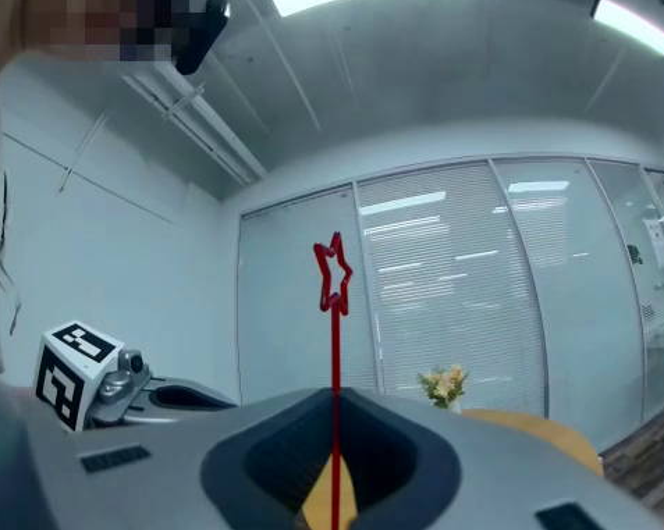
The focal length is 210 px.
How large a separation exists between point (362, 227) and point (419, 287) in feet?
1.85

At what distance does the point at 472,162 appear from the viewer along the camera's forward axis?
1.36 meters

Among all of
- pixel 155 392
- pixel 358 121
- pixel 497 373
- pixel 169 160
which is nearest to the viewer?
pixel 155 392

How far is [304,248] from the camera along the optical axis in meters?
1.54

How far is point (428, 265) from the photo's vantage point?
127.0cm

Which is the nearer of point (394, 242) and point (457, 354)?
point (457, 354)

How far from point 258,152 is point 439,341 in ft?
7.75

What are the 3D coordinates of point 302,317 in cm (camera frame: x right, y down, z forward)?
(-19.9, 35.8, 138.5)

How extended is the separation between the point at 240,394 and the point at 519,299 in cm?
202.9

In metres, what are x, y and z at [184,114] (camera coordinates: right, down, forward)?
(-1.007, -1.060, 1.123)

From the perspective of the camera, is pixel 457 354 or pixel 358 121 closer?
pixel 457 354

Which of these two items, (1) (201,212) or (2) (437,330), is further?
(1) (201,212)

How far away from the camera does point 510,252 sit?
112.8cm

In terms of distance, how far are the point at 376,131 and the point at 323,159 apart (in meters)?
0.53

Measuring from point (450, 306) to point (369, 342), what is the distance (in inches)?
21.35

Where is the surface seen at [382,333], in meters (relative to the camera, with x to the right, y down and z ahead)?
(0.309, 0.416, 1.227)

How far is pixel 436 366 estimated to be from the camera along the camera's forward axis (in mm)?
1080

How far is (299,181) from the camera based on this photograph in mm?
1735

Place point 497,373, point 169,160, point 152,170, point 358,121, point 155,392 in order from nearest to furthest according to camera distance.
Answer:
1. point 155,392
2. point 497,373
3. point 152,170
4. point 169,160
5. point 358,121

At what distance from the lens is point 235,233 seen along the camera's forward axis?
176.9 centimetres

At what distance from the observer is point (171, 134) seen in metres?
1.49

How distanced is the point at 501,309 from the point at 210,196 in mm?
2515

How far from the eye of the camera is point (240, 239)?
1.75 m
